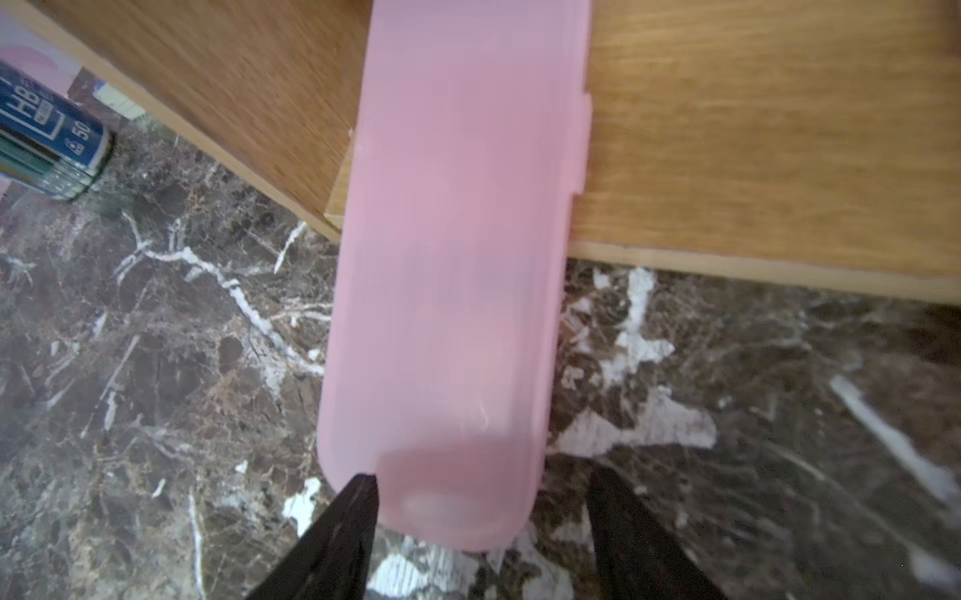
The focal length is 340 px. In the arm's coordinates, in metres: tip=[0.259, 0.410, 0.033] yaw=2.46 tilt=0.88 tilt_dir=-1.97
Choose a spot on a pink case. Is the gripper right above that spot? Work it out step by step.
Pink case: at (472, 136)
Going straight down, the gripper lands at: (478, 493)
Offset right in the picture ≈ 0.005 m
Offset up in the picture ≈ 0.095 m
Picture right, in the arm's axes = (cos(yaw), sin(yaw)) = (cos(2.46), sin(2.46)) = (-0.777, 0.630)
Picture up, in the arm's axes = (-sin(yaw), cos(yaw)) = (-0.630, -0.777)
Move = offset right × picture right + offset up × picture up = 0.005 × (-0.777, 0.630) + 0.095 × (-0.630, -0.777) = (-0.064, -0.071) m
New position = tip + move = (0.259, 0.410) + (-0.064, -0.071) = (0.195, 0.339) m
Length of the move = √((-0.064)² + (-0.071)²) = 0.096 m
Lined up (within 0.02 m)? 0.096 ≥ 0.02, so no
